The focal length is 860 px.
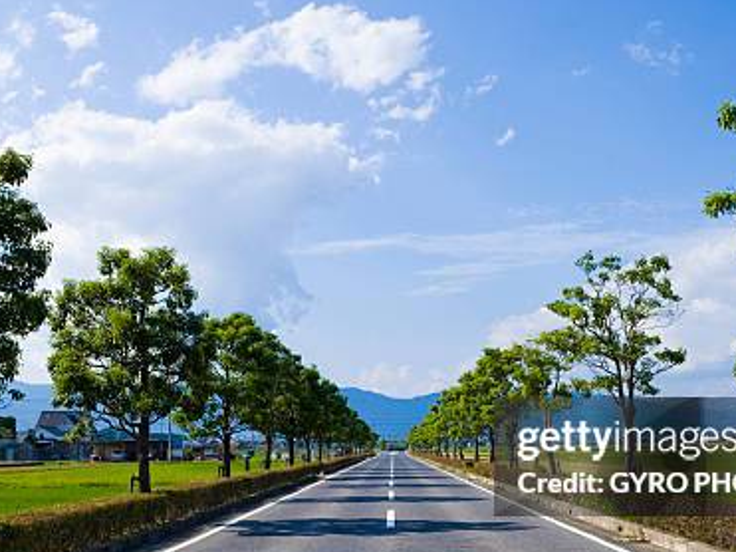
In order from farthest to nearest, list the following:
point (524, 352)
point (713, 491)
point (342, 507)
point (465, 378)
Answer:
point (465, 378), point (524, 352), point (342, 507), point (713, 491)

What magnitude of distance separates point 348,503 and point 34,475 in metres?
34.8

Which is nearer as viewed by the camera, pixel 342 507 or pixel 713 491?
pixel 713 491

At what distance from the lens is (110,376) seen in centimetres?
2089

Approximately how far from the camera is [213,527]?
1794 centimetres

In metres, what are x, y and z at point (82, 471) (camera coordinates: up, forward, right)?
(-13.88, 60.88, -20.24)

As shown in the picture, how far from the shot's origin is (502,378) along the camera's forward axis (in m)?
47.1

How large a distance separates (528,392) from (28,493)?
1973 cm

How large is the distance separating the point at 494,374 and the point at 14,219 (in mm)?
37455

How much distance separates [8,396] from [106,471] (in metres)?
51.6

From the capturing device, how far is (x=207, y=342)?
75.4 feet

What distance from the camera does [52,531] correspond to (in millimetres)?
11365

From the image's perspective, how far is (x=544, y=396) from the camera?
34747 mm

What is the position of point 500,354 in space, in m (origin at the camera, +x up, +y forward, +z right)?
(-4.26, 46.36, 7.19)

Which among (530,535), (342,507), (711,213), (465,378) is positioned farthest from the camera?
(465,378)

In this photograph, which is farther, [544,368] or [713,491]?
[544,368]

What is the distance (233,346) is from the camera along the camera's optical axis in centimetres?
3689

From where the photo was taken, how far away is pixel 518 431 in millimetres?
41208

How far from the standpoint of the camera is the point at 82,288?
21.7m

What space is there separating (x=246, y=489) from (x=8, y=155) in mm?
16947

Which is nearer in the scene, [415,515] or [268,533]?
[268,533]

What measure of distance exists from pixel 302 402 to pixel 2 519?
40308mm

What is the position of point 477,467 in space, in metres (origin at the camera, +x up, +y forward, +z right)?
(-9.99, 44.36, 5.68)
